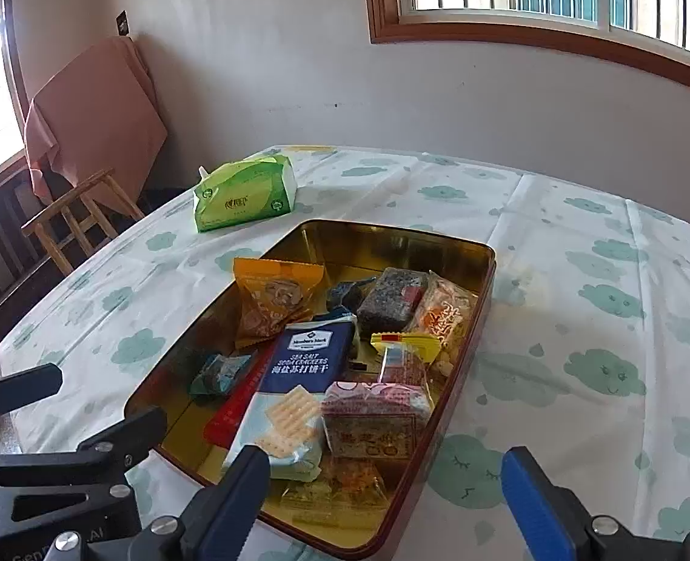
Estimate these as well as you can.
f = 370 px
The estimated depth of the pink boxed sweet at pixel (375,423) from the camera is 6 inches.
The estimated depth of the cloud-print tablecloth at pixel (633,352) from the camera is 9 inches.
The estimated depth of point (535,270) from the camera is 13 inches.
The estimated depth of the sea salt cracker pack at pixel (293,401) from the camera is 8 inches.
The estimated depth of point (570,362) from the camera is 9 inches.
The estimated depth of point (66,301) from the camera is 17 inches.
